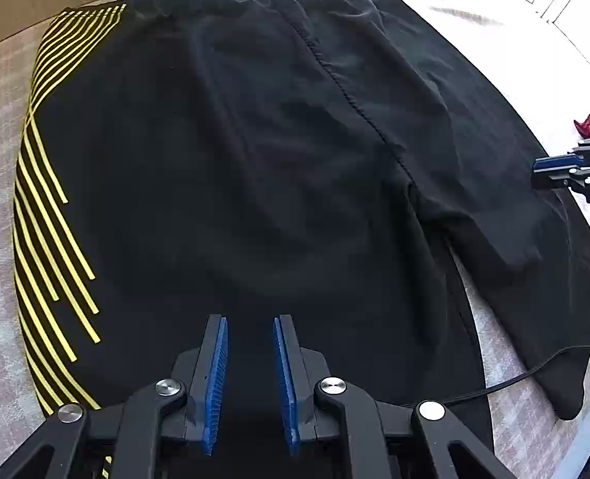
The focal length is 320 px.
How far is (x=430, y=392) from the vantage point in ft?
0.490

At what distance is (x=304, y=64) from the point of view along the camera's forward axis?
0.206 m

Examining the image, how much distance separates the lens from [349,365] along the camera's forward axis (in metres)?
0.145

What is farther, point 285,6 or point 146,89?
point 285,6

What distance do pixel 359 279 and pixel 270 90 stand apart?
0.416 feet

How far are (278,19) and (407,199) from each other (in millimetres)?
175

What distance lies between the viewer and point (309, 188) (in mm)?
172

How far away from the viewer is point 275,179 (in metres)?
0.168

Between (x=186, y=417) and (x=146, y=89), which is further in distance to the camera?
(x=146, y=89)

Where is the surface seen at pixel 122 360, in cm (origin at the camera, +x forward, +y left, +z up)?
(11.9, 7.3, -5.3)

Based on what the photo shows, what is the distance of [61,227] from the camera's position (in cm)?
13.0

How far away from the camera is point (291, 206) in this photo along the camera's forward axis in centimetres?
16.5

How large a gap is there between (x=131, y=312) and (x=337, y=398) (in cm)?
10.1

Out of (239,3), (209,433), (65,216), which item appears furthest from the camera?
(239,3)

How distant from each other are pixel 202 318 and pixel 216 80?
0.467ft

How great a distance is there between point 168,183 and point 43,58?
17.0cm

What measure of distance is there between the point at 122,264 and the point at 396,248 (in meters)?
0.140

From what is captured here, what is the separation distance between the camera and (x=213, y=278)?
143 millimetres

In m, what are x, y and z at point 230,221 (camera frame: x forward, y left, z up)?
(0.154, 0.031, 0.009)

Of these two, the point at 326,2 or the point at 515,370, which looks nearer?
the point at 515,370

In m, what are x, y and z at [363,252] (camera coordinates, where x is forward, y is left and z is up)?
(0.168, -0.036, -0.007)

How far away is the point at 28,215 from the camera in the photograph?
4.95 inches

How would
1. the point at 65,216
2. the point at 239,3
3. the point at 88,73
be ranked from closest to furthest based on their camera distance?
the point at 65,216 → the point at 88,73 → the point at 239,3
